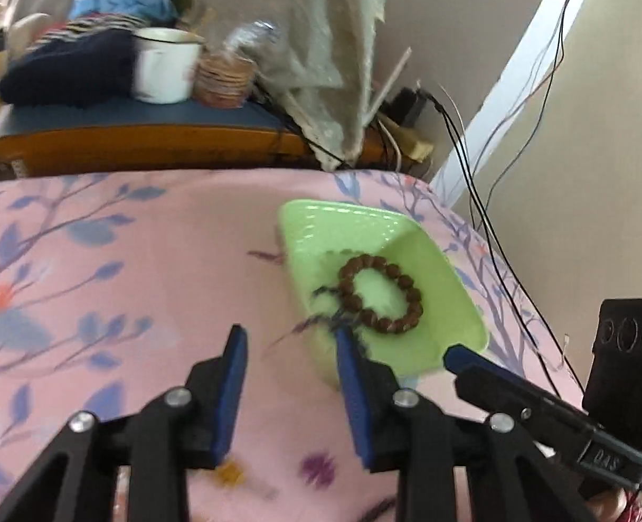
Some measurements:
The distance from the camera to the surface at <113, 81> is 27.0 cm.
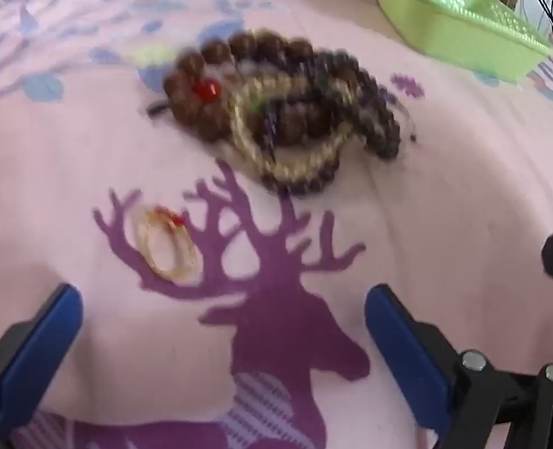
The distance from the camera to the surface at <74, 440> is 8.2 cm.
